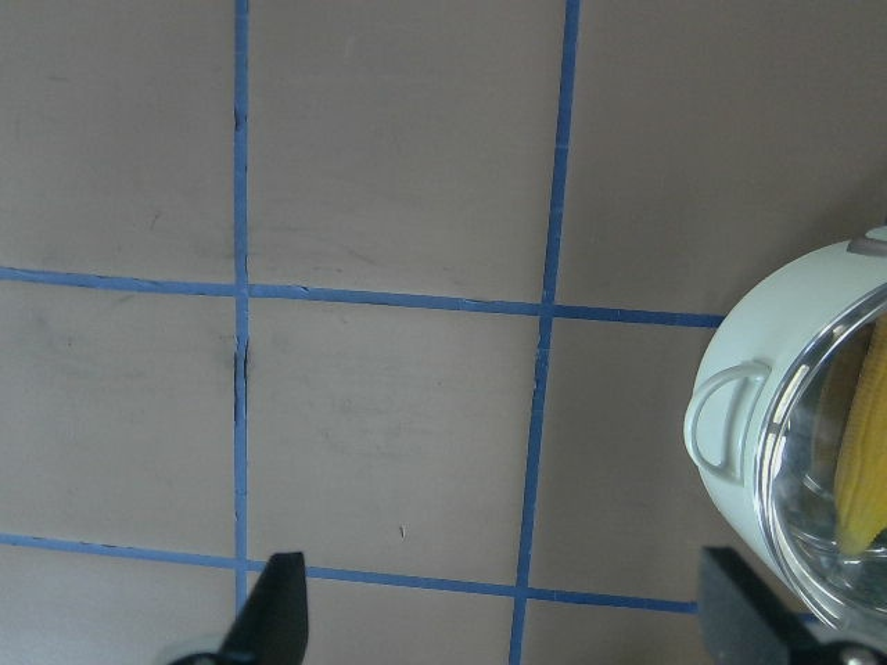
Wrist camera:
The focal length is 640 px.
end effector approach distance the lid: 27.1 centimetres
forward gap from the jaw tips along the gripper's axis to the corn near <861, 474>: 25.4 centimetres
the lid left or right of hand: right
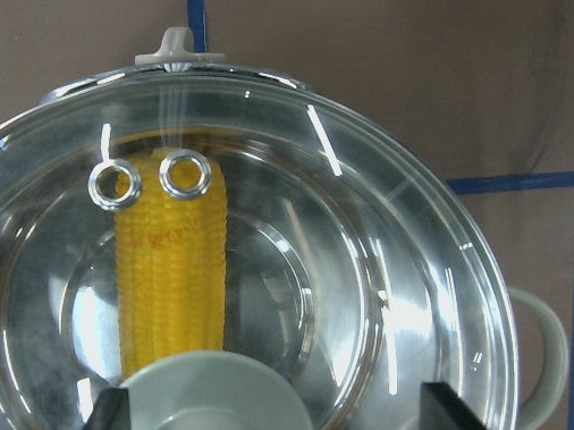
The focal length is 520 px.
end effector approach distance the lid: 6.8 centimetres
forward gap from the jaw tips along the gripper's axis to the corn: 6.9 centimetres
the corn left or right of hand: left
